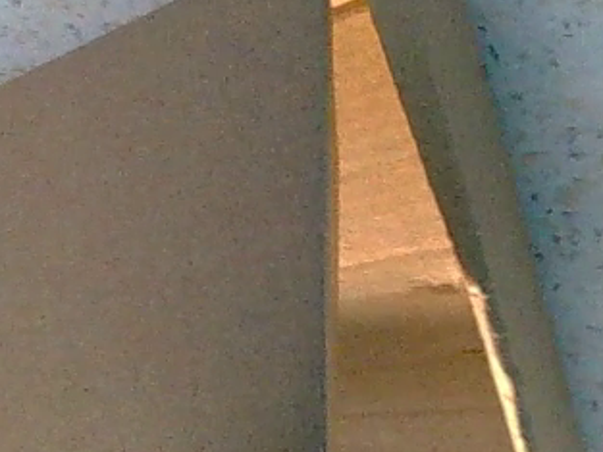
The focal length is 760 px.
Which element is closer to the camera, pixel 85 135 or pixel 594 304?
pixel 85 135

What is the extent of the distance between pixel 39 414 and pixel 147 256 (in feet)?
0.11

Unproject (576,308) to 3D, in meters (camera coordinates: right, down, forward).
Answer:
(0.057, 0.017, 0.158)

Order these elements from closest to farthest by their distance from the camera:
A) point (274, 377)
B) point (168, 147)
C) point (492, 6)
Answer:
point (274, 377) → point (168, 147) → point (492, 6)

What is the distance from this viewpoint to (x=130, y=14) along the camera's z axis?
0.19m

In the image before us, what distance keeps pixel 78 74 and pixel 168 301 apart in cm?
5.3

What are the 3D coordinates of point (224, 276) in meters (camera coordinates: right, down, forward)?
(-0.011, 0.007, 0.106)

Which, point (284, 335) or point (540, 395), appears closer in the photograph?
point (284, 335)

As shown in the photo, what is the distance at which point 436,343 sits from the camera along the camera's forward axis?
16.2cm

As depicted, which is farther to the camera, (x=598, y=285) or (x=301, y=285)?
(x=598, y=285)

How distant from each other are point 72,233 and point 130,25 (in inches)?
1.50

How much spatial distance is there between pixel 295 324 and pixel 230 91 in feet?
0.13

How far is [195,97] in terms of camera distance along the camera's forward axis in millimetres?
119

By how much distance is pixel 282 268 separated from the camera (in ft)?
0.33

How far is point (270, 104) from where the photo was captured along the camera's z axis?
0.11 metres

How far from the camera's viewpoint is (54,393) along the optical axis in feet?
0.40

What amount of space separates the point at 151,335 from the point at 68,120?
4.8cm

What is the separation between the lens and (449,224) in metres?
0.12

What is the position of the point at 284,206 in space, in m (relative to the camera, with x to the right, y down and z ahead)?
(-0.002, -0.002, 0.102)

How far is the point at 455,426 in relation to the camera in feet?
0.54

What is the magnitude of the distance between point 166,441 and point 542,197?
9.2 cm

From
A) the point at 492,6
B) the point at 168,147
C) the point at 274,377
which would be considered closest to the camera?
the point at 274,377

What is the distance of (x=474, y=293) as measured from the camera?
121 mm
